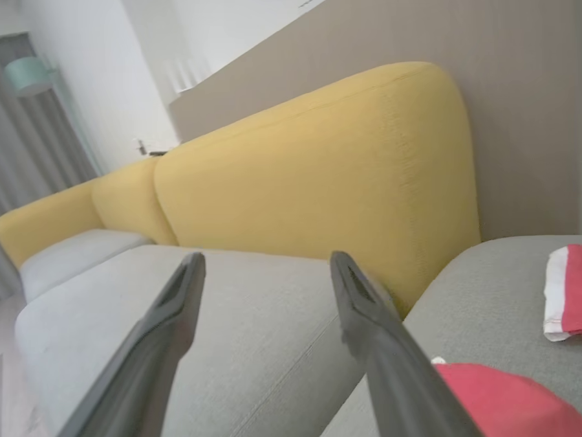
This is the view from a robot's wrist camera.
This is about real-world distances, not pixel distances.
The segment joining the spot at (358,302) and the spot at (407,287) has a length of 609mm.
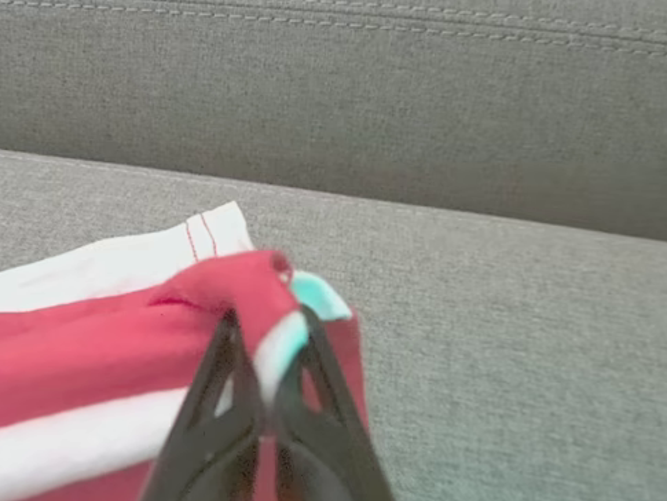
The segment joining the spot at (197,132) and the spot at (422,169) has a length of 112mm.
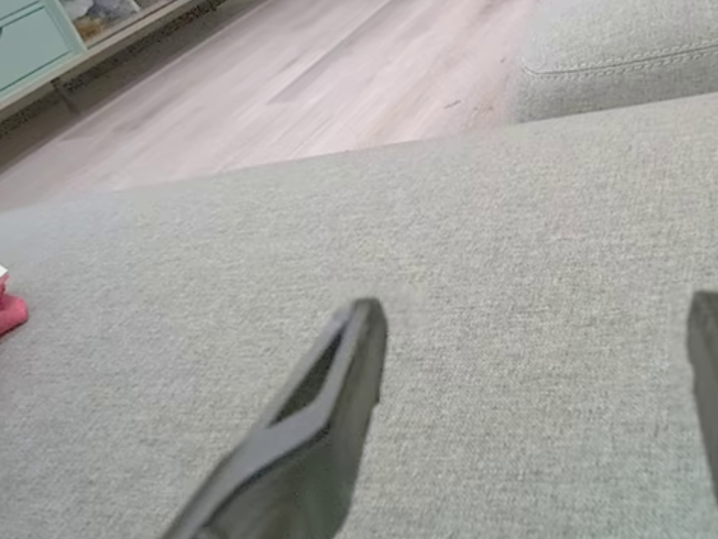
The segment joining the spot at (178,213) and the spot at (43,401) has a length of 150mm.
